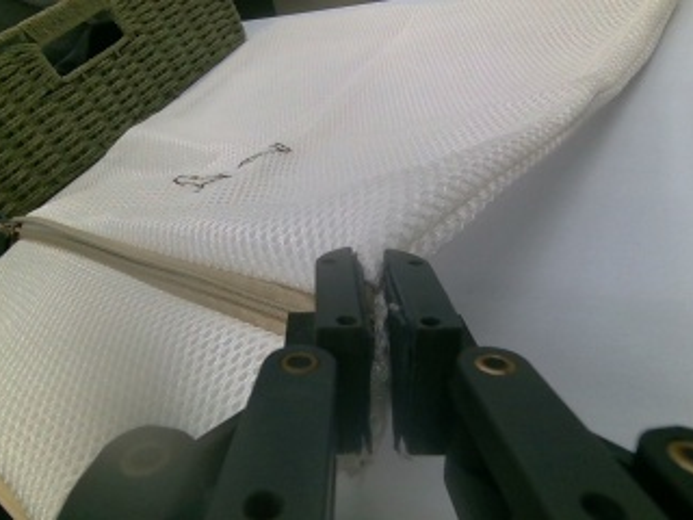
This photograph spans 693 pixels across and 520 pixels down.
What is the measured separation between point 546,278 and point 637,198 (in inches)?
2.33

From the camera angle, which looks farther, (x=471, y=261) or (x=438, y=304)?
(x=471, y=261)

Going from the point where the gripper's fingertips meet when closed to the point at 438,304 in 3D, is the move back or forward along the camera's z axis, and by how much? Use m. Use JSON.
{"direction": "back", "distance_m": 0.028}

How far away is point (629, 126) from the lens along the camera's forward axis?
249 mm

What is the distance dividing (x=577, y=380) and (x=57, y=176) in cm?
42.5

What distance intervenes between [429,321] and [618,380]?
11.5 centimetres

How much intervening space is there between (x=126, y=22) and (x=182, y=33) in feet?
0.207

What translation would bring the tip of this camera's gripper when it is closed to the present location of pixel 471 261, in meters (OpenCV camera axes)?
(0.053, -0.006, 0.107)

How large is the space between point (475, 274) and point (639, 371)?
0.242 feet

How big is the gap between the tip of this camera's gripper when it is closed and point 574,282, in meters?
0.120

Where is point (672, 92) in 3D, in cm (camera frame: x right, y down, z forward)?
(17.4, -9.0, 25.7)

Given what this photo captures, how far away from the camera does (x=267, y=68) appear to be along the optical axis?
0.465m

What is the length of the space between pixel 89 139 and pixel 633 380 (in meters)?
0.450

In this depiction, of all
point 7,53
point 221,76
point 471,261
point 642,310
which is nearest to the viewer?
point 642,310

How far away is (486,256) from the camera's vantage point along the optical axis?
0.218m

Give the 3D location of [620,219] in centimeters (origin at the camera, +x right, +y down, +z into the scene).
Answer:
(11.9, -1.7, 20.8)

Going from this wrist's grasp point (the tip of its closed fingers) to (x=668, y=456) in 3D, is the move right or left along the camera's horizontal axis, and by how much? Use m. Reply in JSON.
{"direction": "right", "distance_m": 0.033}

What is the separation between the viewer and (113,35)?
0.435m

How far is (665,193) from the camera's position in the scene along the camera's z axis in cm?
21.0

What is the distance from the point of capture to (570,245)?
0.681ft

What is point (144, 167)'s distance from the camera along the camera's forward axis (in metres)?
0.385

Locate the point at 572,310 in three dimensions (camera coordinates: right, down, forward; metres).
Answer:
(0.087, 0.020, 0.185)

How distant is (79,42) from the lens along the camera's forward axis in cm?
41.1

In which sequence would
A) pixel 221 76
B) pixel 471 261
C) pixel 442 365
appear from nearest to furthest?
pixel 442 365 → pixel 471 261 → pixel 221 76

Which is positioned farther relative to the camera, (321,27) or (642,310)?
(321,27)

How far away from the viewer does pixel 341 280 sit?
9.5cm

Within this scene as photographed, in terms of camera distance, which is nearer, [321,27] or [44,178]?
[44,178]
